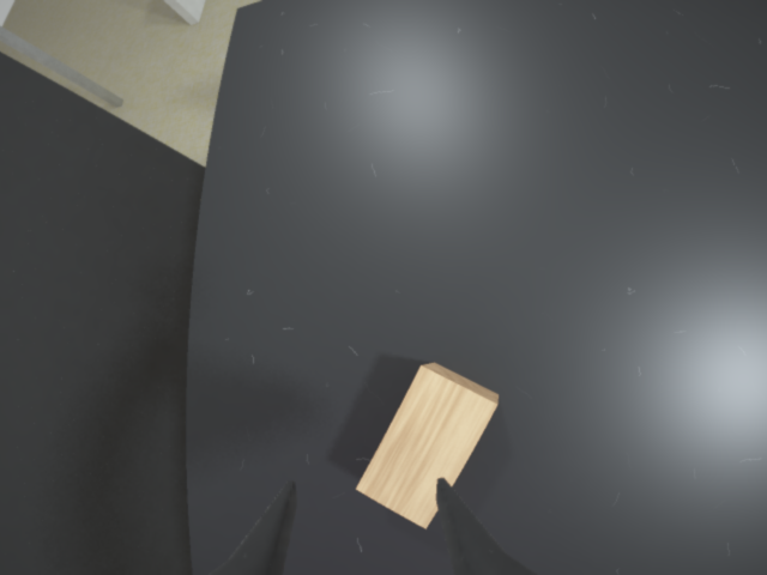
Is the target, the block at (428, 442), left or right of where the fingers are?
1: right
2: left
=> 1: right
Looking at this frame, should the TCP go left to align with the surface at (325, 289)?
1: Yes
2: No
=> 1: Yes
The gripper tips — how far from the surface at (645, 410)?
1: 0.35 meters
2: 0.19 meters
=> 2: 0.19 meters
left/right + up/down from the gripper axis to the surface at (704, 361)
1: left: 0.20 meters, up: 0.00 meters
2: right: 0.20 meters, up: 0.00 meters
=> 2: right: 0.20 meters, up: 0.00 meters
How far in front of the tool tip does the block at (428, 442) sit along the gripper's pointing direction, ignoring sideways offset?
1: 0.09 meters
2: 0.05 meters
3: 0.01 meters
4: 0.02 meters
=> 1: 0.09 meters
